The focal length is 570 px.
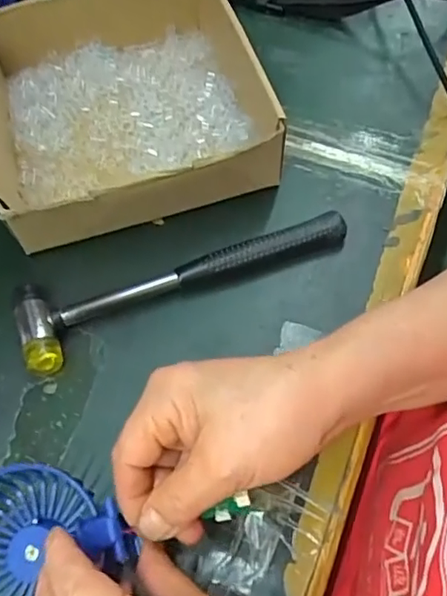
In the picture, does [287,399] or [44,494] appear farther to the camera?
[44,494]

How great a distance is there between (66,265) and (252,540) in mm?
222

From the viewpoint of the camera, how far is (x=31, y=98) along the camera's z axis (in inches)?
17.94

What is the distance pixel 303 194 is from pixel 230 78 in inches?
4.69

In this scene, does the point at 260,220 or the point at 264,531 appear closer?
the point at 264,531

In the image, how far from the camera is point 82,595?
0.242 metres

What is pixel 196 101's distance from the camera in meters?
0.460

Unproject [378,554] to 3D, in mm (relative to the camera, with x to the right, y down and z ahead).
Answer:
(90, 150, 344)

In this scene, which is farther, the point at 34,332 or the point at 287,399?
the point at 34,332

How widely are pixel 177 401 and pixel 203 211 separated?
19.9 cm

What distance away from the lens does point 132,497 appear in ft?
0.924

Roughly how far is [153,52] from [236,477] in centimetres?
37.8

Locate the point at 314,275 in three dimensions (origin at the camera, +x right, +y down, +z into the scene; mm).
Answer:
(65, -16, 410)

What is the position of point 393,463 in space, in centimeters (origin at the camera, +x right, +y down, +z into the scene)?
(10.7, 10.4, 36.7)

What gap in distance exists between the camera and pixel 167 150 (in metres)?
0.440

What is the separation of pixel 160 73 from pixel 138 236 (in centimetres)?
15.1

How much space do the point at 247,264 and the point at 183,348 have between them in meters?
0.074

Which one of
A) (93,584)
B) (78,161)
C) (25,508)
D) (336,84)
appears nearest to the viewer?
(93,584)

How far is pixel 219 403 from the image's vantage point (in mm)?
265

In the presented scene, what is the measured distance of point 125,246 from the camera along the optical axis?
425mm

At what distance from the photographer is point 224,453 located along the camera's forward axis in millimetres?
258

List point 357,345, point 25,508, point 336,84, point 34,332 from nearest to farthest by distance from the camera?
point 357,345
point 25,508
point 34,332
point 336,84

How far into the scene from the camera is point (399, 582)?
32.2cm
